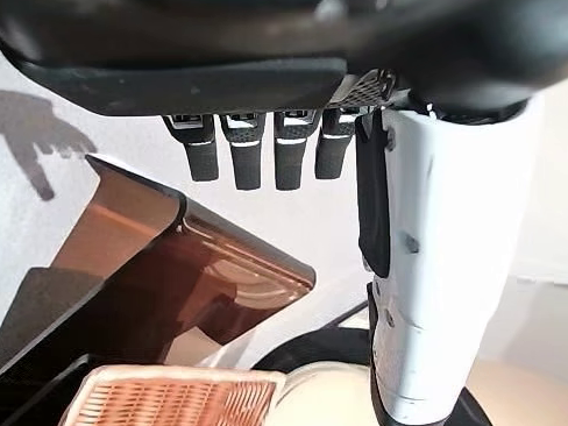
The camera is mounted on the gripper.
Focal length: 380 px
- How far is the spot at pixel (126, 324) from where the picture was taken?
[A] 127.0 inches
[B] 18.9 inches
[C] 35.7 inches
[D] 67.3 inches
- [B] 18.9 inches
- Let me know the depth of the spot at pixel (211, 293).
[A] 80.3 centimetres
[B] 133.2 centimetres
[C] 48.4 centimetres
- [C] 48.4 centimetres
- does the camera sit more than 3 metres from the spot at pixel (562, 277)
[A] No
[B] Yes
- [A] No
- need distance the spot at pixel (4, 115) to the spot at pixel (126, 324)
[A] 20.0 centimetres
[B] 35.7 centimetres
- [B] 35.7 centimetres
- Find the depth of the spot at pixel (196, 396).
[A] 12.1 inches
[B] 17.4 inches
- [B] 17.4 inches
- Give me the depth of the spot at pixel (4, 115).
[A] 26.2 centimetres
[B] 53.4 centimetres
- [B] 53.4 centimetres
